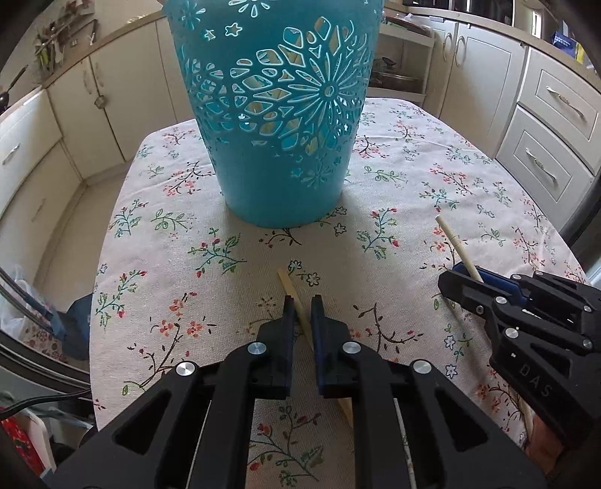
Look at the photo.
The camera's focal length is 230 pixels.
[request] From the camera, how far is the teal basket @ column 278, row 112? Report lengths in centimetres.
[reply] Its depth is about 9.2 centimetres.
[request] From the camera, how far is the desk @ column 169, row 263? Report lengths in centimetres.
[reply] Its depth is about 14.5 centimetres.
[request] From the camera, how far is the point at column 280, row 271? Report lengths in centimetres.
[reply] Its depth is about 14.5 centimetres.
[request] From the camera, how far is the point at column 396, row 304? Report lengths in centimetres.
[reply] Its depth is about 12.9 centimetres.
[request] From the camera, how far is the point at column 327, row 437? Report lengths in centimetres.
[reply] Its depth is about 8.3 centimetres.
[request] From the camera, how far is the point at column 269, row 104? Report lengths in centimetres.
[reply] Its depth is about 8.8 centimetres.
